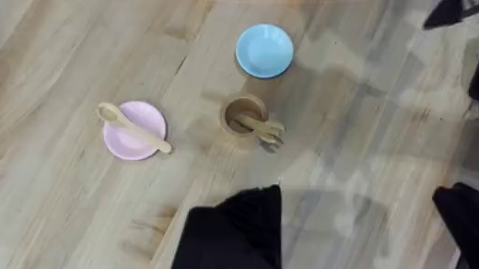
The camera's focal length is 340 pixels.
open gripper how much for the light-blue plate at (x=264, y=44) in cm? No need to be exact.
8 cm

